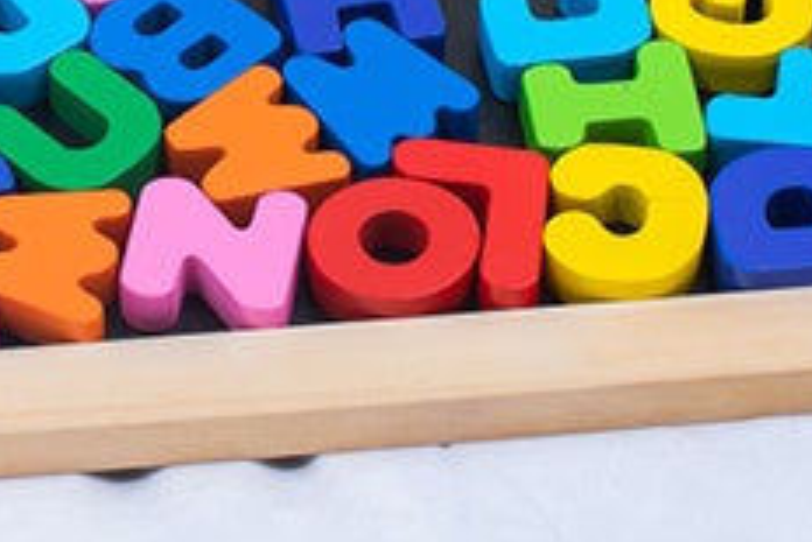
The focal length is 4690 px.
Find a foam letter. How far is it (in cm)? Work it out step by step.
Pixel: (383, 96)
Edge pixels: (281, 75), (477, 106)
Apparent span = √((477 - 281)² + (106 - 75)²) = 198 px
Real span ≈ 4.2 cm
Distance from the camera = focal length × real span / apparent span = 4690 × 4.2 / 198 = 99.5 cm
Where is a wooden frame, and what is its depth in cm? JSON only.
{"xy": [229, 368], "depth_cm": 94.0}
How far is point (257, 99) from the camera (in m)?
0.982
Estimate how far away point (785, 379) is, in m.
0.942
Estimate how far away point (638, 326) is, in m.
0.947
